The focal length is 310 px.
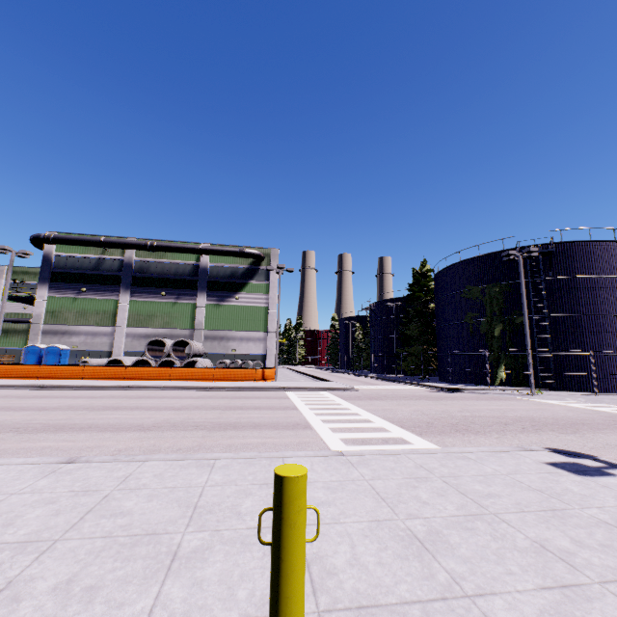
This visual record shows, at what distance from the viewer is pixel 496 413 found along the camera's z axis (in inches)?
540

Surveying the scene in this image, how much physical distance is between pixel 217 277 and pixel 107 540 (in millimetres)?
34077

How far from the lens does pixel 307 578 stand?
2.70 meters

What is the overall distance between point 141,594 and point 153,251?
35656 mm

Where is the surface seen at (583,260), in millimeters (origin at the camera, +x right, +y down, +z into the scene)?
(22514, -3903, 25234)

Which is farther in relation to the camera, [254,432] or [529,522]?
[254,432]

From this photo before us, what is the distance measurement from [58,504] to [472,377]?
3138 centimetres

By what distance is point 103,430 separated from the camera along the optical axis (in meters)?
8.99

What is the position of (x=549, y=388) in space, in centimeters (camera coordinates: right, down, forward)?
(1928, 643, 2462)

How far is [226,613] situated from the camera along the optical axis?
2312mm

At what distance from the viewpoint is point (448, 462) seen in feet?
19.5

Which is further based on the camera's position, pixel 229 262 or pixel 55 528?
pixel 229 262

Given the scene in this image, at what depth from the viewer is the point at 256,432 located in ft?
30.0

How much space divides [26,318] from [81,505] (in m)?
56.1

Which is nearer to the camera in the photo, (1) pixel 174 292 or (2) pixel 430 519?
(2) pixel 430 519

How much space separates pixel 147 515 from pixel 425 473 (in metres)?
4.28

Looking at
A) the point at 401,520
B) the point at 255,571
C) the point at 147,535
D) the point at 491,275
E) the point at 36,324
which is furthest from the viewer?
the point at 36,324

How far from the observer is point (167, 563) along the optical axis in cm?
286

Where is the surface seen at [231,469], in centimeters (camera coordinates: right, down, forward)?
(-132, 277, 533)

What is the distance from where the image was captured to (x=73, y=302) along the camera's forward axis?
32.7 meters

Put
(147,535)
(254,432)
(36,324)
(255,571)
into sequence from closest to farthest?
(255,571) < (147,535) < (254,432) < (36,324)

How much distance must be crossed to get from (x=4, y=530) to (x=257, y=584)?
2.94m

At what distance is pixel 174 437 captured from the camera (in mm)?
8406
